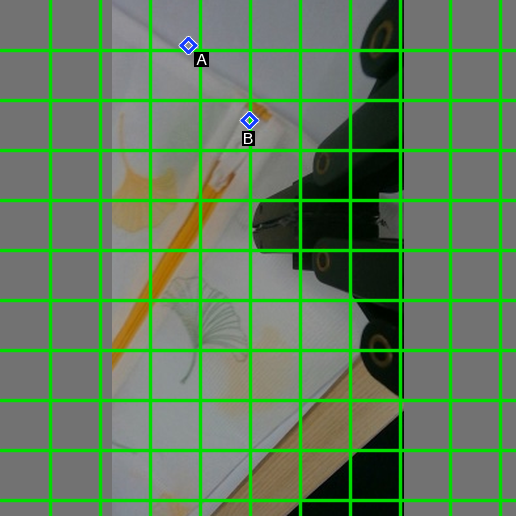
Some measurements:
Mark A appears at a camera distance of 13.0 cm.
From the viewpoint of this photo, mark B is 12.1 cm away.
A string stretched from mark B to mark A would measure 5.0 cm.
